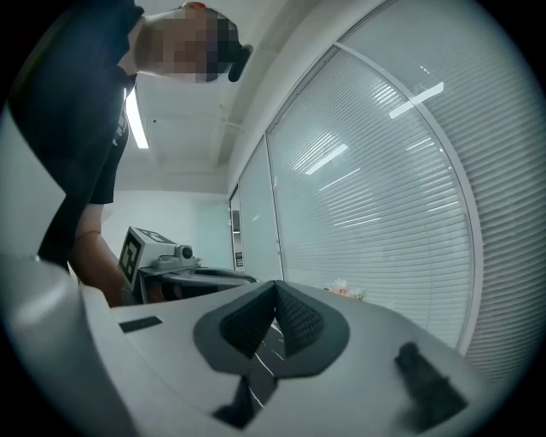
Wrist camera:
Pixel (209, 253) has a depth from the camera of 8.2 feet.
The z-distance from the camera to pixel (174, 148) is 7.3 feet.
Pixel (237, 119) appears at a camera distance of 6.9 feet.
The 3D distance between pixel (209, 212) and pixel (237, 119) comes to 6.6 feet.
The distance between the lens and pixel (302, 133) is 2.8 feet.
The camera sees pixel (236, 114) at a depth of 6.5 feet.
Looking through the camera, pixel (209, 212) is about 8.8 feet away.
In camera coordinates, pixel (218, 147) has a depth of 8.2 feet.
